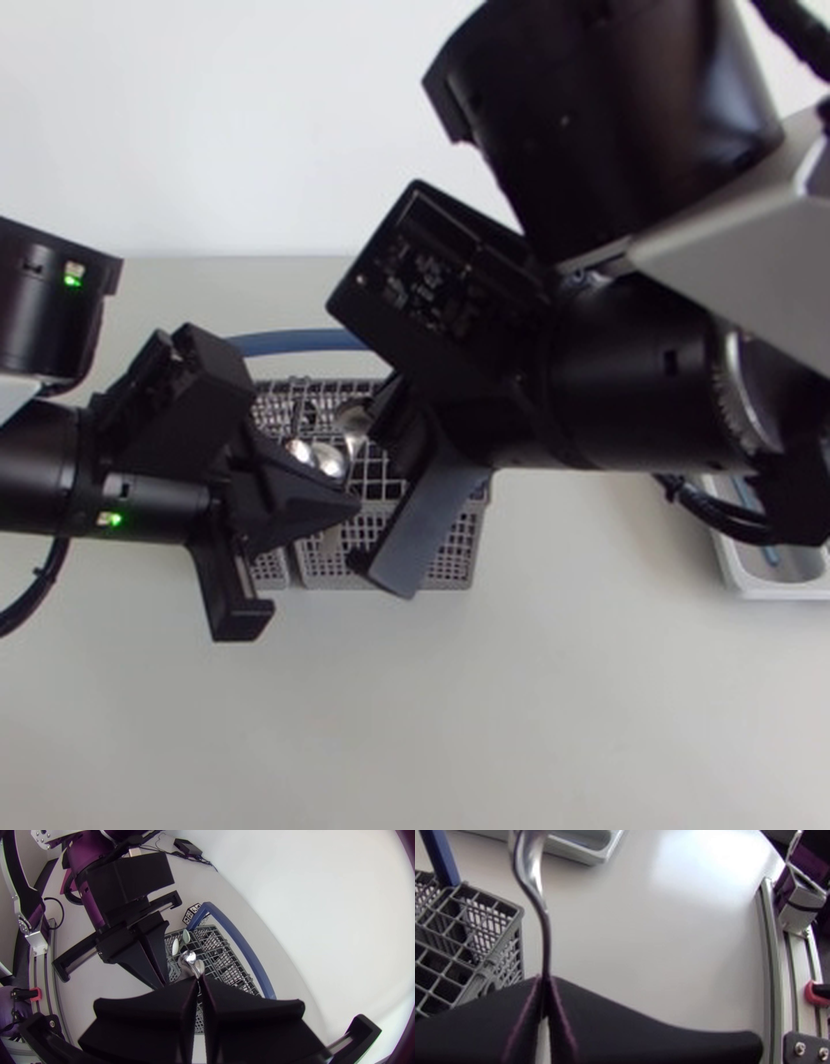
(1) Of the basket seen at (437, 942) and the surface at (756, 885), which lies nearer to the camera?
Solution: basket seen at (437, 942)
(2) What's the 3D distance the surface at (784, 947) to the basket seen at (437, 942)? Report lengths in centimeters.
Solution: 39.5
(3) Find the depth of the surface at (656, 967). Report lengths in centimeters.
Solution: 36.4
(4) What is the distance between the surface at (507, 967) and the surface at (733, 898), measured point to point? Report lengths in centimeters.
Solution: 37.7
